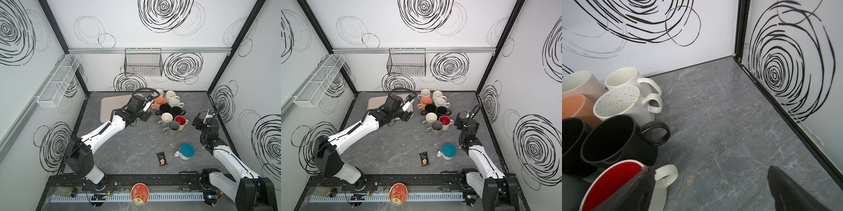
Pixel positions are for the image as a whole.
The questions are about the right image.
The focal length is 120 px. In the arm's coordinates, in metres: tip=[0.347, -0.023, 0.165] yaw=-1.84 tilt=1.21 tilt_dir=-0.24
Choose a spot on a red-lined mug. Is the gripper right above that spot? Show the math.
Red-lined mug: at (614, 181)
Spot straight below the gripper: (718, 198)
Gap right in the picture ~ -0.164 m
Gap up in the picture ~ 0.018 m
Picture right, in the arm's axes = (cos(yaw), sin(yaw)) = (cos(-1.84), sin(-1.84)) = (-0.266, -0.964)
Picture up, in the arm's axes = (-sin(yaw), cos(yaw)) = (0.964, -0.266)
Move = gap right * picture right + gap up * picture up = -0.164 * (-0.266, -0.964) + 0.018 * (0.964, -0.266) = (0.061, 0.153) m
Goal = tip + move = (0.347, -0.023) + (0.061, 0.153) = (0.408, 0.130) m
Length of the move = sqrt(0.061**2 + 0.153**2) = 0.165 m
Lined up (within 0.02 m)? 0.165 >= 0.02, so no
